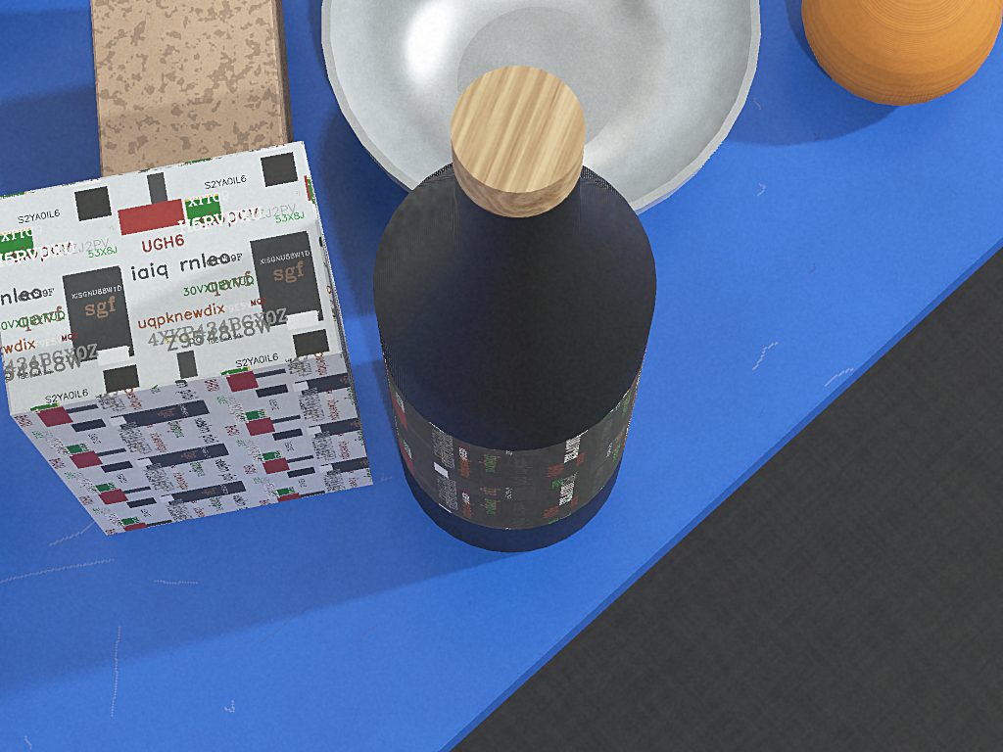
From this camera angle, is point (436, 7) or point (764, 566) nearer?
point (436, 7)

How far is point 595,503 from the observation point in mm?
798

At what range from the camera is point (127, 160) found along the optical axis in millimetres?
780

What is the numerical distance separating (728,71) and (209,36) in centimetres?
17.6

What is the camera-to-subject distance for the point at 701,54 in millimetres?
842

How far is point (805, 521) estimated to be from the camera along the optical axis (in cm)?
147.9

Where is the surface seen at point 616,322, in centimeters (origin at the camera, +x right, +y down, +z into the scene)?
(3.0, -1.4, 62.9)

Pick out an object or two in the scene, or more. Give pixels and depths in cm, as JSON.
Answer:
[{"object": "box", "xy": [180, 339], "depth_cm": 66.3}]

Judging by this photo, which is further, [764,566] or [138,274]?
[764,566]

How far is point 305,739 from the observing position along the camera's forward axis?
0.802 meters

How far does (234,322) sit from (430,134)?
0.202 metres

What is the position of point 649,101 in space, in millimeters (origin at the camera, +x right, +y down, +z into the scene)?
(52, -97, 854)

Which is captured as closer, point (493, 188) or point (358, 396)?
point (493, 188)

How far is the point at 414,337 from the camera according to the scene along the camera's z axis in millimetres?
631

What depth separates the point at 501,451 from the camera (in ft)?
2.216

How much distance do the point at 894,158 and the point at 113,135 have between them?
0.274 m

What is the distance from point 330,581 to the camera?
81.6cm

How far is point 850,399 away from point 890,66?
701 mm
